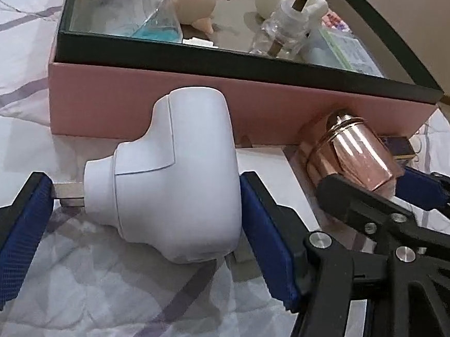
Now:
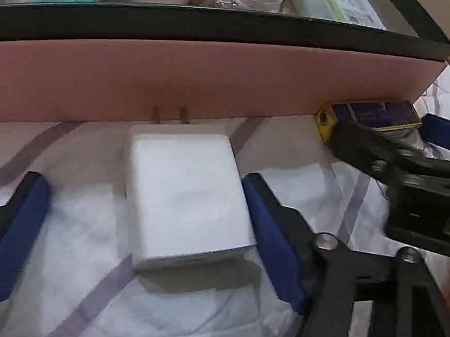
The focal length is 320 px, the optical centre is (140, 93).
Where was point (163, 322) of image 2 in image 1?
[240, 296]
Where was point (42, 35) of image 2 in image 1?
[164, 69]
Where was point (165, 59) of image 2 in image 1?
[244, 95]
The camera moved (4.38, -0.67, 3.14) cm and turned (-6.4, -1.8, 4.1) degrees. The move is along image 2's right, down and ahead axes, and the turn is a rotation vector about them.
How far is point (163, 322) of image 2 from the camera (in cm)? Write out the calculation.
Match in image 1: (240, 296)
Lens distortion: too large to triangulate
Estimated depth ≈ 8.7 cm
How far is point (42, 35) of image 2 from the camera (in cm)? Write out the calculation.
Match in image 1: (164, 69)
Lens distortion: too large to triangulate
Estimated depth ≈ 9.8 cm
